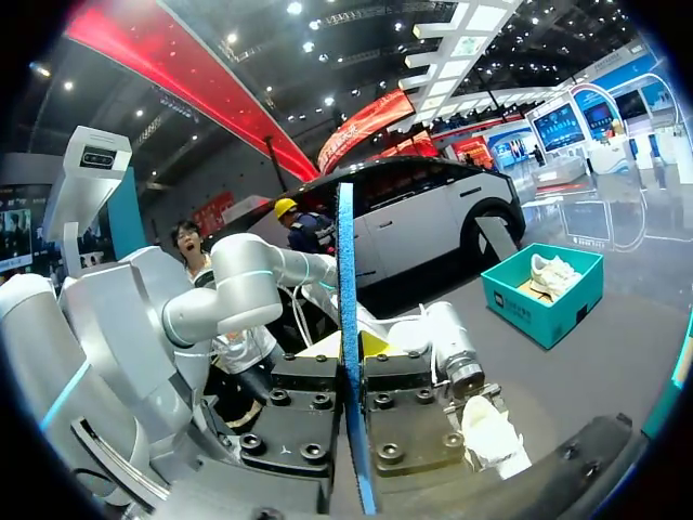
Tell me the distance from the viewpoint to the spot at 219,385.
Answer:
about 1.41 meters
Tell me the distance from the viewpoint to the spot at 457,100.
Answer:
about 5.86 meters
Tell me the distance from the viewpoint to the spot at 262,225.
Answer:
about 2.76 meters
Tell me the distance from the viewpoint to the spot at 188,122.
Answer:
about 4.19 meters
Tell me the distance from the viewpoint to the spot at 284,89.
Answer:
about 4.67 meters
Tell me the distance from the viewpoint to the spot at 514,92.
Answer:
about 5.15 meters
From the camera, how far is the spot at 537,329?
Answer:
about 0.43 meters
